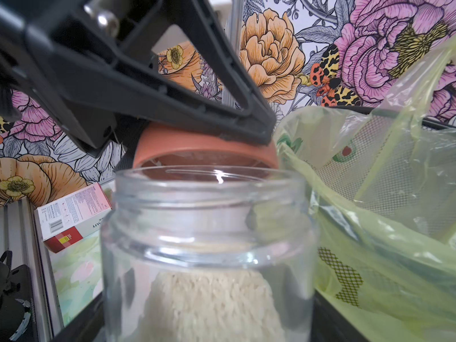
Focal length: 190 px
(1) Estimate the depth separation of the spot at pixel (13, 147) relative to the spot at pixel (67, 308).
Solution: 97 millimeters
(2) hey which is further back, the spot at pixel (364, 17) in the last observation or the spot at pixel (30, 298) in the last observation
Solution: The spot at pixel (364, 17) in the last observation
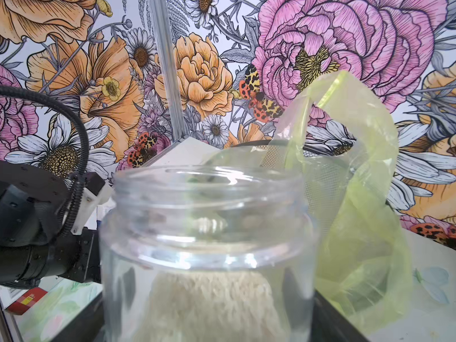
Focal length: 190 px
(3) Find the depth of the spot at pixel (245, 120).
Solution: 634 millimeters
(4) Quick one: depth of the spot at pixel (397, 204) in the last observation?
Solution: 521 millimeters
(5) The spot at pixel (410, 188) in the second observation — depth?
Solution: 487 millimeters
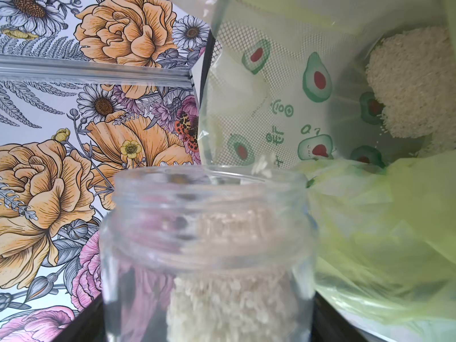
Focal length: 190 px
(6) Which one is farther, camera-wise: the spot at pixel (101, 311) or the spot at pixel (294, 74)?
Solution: The spot at pixel (294, 74)
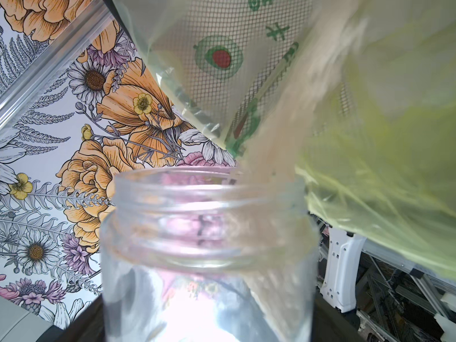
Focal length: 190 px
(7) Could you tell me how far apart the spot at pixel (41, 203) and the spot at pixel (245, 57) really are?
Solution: 668 millimeters
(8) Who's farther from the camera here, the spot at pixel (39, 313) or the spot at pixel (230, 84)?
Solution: The spot at pixel (39, 313)
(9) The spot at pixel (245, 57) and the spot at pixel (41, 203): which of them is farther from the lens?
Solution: The spot at pixel (41, 203)
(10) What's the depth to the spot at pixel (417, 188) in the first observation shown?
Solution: 274 millimeters
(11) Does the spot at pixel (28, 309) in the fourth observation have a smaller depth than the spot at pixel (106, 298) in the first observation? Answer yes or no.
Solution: No
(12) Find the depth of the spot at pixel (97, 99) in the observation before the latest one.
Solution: 541 millimeters
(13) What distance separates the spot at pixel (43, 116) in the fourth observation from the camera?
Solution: 486 millimeters
